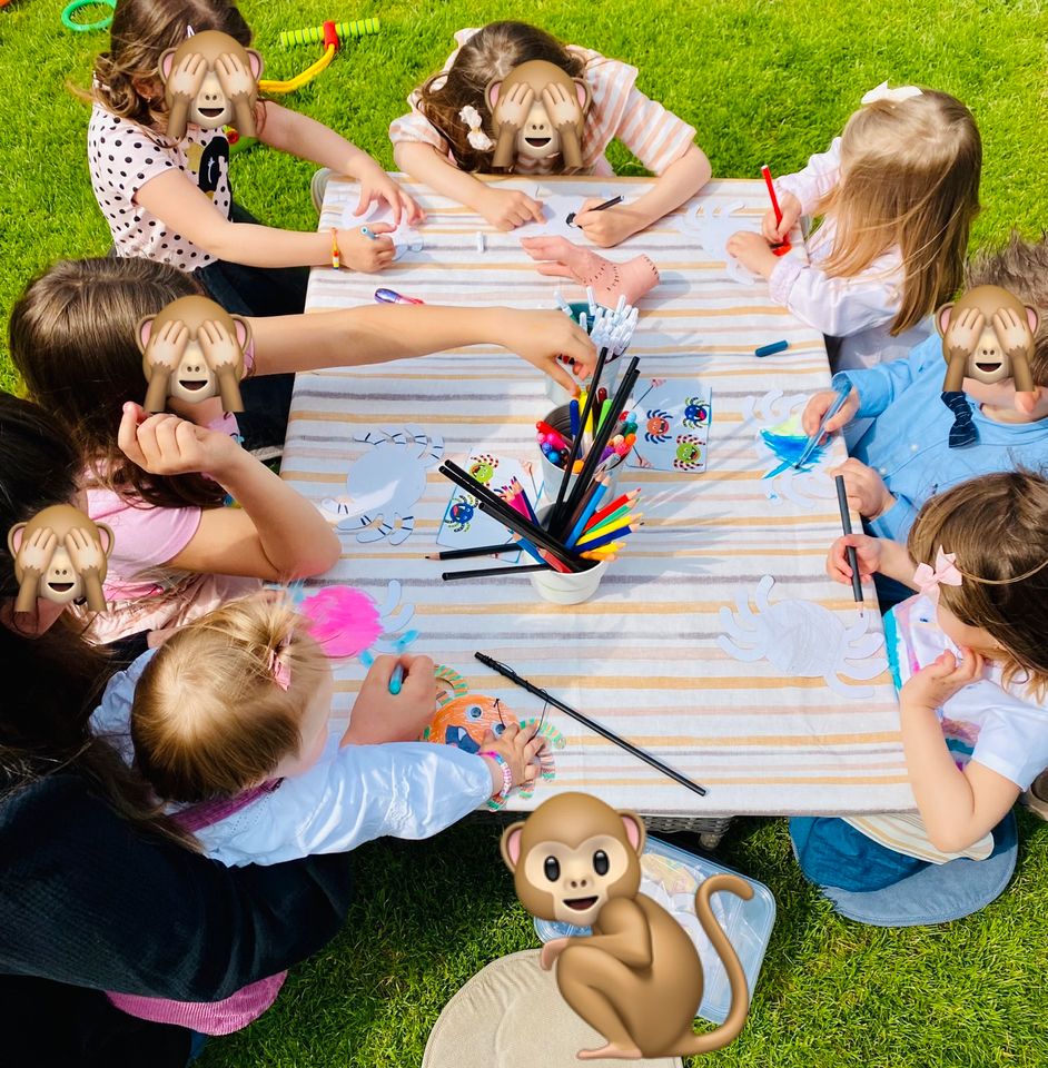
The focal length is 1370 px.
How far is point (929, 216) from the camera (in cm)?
208.4
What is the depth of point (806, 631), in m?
1.787
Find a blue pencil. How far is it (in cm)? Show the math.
Position in the image: (586, 514)
Opposite edges: (567, 546), (604, 483)
Size in pixels = √((604 - 567)² + (546 - 483)²) = 73 px
True size ≈ 9.2 cm
Depth = focal length × true size / size in pixels = 1370 × 9.2 / 73 = 172.7 cm
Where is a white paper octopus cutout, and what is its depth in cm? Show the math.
Position in the image: (803, 640)
Opposite edges: (721, 613), (886, 666)
Size in pixels = √((886 - 721)² + (666 - 613)²) = 173 px
True size ≈ 22.5 cm
Depth = focal length × true size / size in pixels = 1370 × 22.5 / 173 = 178.2 cm
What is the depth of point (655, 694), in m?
1.744
